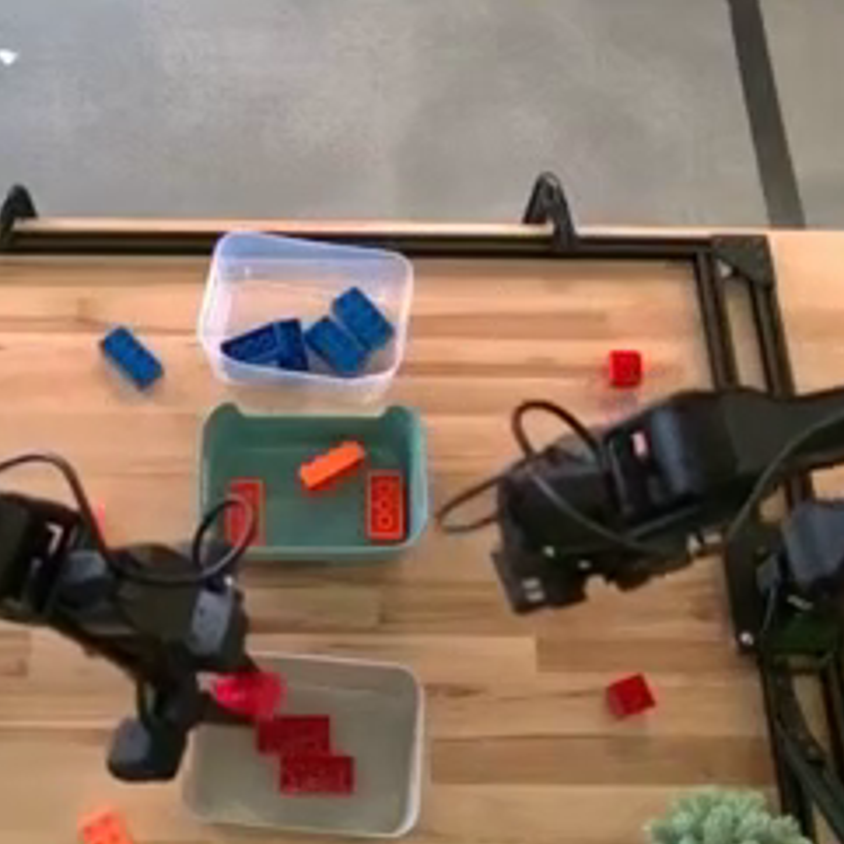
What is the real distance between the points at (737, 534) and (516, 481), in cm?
21.7
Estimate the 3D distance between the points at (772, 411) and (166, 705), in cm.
45.4
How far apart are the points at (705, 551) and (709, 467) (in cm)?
19.9
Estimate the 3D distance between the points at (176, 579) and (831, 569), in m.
0.527
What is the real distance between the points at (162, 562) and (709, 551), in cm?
40.8
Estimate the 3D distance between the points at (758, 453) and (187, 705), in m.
0.420
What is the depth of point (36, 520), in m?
0.740
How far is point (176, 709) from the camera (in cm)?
79.2
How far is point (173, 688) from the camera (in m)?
0.809
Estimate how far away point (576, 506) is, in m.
0.708
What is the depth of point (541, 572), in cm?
80.7
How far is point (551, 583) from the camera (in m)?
0.804
